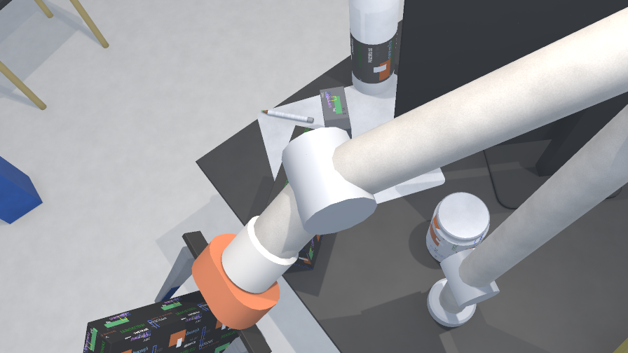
**Question:** Is the marker seen at [289, 115] less than 0.4 meters from the camera?
Options: No | Yes
**Answer:** No

**Question:** Is the jar seen at [457, 225] nearer than 2 meters to the camera or not?
Options: Yes | No
**Answer:** Yes

**Question:** the spot at [12, 184] further from lens than the spot at [486, 223]
Options: No | Yes
**Answer:** Yes

**Question:** Compare the depth of the spot at [565, 157] and the spot at [418, 113]; which is closer to the camera?
Options: the spot at [565, 157] | the spot at [418, 113]
**Answer:** the spot at [418, 113]

